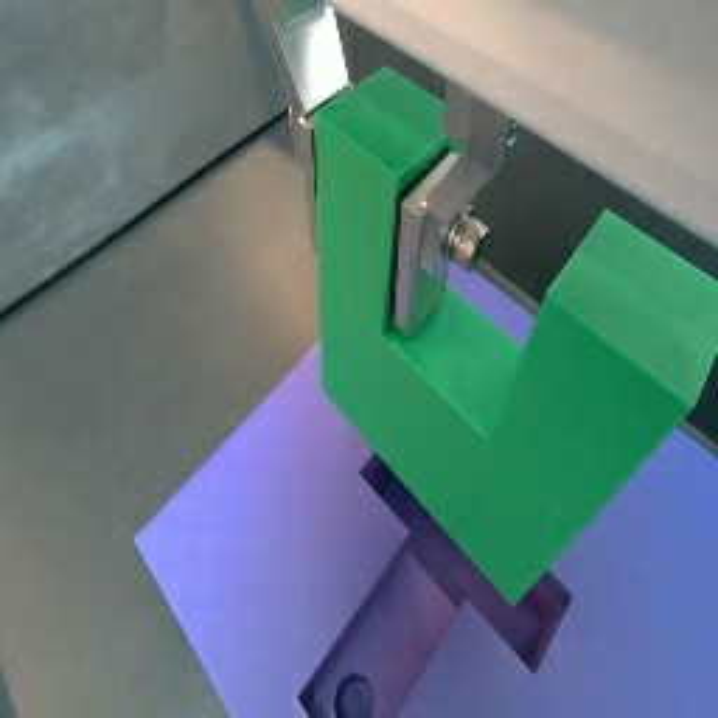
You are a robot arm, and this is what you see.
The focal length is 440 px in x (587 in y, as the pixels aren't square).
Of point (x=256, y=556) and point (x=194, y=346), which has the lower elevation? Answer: point (x=194, y=346)
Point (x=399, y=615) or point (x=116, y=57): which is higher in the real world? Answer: point (x=116, y=57)
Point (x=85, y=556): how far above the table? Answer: about 0.0 in
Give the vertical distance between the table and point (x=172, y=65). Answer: about 2.2 in
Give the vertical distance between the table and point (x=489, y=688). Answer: about 2.1 in
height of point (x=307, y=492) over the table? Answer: about 2.1 in
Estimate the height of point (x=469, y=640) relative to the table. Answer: about 2.1 in
